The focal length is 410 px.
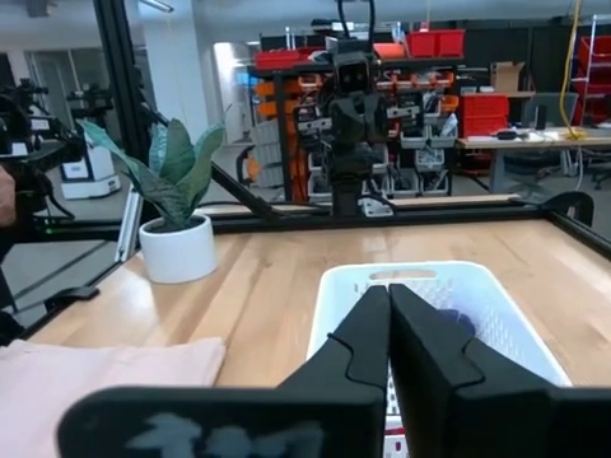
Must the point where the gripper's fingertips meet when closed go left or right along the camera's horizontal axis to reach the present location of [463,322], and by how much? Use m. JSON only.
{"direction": "right", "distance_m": 0.118}

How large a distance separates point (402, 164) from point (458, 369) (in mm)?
2454

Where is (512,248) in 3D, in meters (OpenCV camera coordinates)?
(0.313, 0.030, 0.594)

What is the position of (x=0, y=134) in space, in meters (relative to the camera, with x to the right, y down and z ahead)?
(-0.515, -0.161, 0.750)

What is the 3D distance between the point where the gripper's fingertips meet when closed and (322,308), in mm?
231

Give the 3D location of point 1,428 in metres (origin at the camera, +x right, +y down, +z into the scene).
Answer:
(-0.237, 0.157, 0.345)

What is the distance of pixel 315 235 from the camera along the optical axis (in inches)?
28.69

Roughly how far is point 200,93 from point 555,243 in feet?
14.83

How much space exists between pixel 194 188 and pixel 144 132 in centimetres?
20.2

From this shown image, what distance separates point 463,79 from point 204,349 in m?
2.25

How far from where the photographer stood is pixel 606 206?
10.203 feet

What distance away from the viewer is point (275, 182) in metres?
3.02

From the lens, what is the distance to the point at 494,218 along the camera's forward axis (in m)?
0.72

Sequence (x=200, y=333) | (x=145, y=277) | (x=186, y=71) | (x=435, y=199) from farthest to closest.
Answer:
(x=186, y=71)
(x=435, y=199)
(x=145, y=277)
(x=200, y=333)

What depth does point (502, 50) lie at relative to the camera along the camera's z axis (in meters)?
3.80

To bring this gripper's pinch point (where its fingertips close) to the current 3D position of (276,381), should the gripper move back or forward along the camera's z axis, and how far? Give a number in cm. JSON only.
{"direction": "forward", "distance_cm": 26.3}

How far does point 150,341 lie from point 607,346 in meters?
0.46

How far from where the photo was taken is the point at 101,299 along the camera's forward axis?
562 millimetres

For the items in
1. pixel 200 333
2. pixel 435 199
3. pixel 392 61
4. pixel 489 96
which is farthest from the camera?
pixel 489 96

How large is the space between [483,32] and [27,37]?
14.675ft

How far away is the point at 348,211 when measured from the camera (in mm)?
758

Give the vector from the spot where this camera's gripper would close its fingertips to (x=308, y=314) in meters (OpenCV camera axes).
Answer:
(-0.016, 0.080, 0.367)

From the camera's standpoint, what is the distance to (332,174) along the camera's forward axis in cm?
73.4

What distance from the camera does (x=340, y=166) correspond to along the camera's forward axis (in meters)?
0.72

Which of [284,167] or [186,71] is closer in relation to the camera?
[284,167]

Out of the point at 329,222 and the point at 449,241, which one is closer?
the point at 449,241

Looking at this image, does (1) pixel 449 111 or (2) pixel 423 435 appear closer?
(2) pixel 423 435
